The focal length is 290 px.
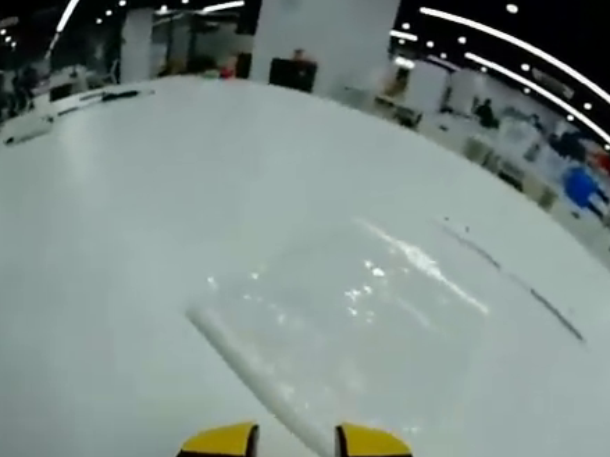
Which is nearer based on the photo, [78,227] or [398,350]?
[398,350]

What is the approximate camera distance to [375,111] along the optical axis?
7.690 ft

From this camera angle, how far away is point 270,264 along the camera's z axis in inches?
9.32

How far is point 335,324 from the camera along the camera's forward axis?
7.79 inches

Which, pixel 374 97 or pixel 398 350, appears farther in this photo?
pixel 374 97

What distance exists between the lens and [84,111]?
0.663 meters

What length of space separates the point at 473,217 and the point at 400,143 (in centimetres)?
37.0

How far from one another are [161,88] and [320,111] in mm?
671

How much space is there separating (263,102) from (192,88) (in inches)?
15.42

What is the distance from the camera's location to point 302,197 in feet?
1.137

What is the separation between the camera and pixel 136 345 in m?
0.150

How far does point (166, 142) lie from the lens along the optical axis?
1.465 feet

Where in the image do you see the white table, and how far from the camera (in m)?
(54, 289), 0.165 m

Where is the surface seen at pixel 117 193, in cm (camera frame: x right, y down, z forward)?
(-21.5, -5.0, 29.1)

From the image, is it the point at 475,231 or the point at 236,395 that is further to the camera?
the point at 475,231

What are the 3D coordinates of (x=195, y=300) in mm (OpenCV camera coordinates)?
(-77, 49, 190)

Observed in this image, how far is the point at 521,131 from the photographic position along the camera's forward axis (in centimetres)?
161.9

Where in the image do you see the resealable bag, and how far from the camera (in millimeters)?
(356, 324), 202 millimeters

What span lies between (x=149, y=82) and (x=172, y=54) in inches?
152.46
